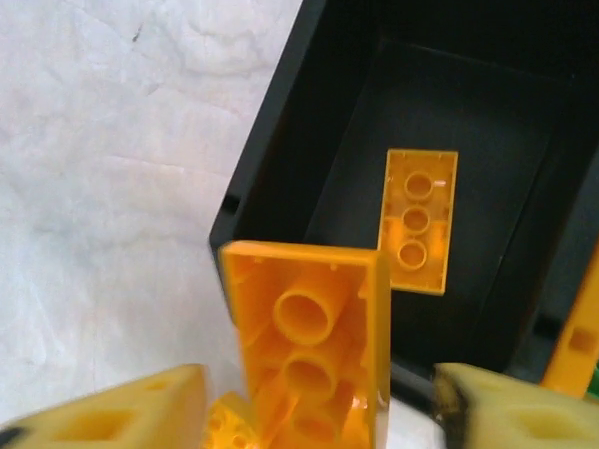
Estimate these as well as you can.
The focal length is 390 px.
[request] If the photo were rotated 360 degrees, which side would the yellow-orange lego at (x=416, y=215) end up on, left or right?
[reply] Right
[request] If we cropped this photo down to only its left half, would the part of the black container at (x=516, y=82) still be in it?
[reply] No
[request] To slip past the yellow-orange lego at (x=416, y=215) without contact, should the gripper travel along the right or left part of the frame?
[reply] Left
